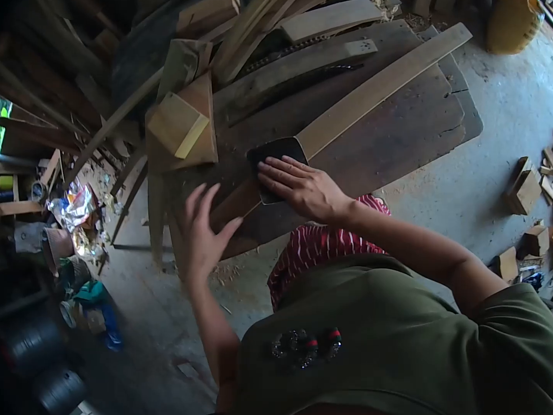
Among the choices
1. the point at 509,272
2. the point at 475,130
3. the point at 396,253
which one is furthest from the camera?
the point at 509,272

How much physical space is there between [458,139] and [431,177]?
887 mm

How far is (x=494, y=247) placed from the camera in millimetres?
1054

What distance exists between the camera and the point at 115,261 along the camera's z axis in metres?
1.63

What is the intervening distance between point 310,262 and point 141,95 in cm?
67.4

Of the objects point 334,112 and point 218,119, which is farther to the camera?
point 218,119

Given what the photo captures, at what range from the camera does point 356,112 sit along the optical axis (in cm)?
38.9

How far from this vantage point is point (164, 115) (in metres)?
0.45

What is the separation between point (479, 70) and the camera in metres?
0.97

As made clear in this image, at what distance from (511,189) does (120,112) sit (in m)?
2.03

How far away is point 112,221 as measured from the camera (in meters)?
1.60

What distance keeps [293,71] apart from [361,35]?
0.20m

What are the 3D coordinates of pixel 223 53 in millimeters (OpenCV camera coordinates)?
(-134, -338, 440)

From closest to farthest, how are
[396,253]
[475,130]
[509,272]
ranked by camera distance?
[396,253], [475,130], [509,272]

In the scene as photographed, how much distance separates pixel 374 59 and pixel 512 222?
1.56 meters

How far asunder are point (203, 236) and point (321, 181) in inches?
8.25

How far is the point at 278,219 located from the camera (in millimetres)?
474

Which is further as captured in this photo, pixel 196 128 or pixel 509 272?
pixel 509 272

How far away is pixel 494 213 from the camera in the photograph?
3.366 feet

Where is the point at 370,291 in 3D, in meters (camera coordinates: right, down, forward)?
(0.082, 0.078, 0.193)

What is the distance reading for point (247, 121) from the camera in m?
0.48

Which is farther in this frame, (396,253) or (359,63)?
(359,63)

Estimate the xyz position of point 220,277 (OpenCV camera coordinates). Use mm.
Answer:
(-368, 439, 1433)
